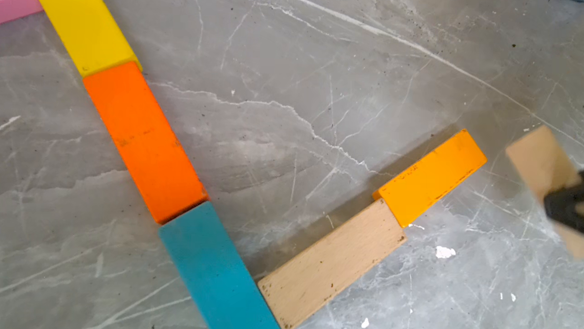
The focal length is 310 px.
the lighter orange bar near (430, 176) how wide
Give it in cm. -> ~2.8 cm
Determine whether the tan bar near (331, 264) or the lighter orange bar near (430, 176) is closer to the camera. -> The tan bar
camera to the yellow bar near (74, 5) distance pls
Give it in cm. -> ~17.9 cm
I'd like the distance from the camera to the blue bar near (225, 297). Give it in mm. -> ~160 mm
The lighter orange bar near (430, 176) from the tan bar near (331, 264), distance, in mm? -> ~88 mm
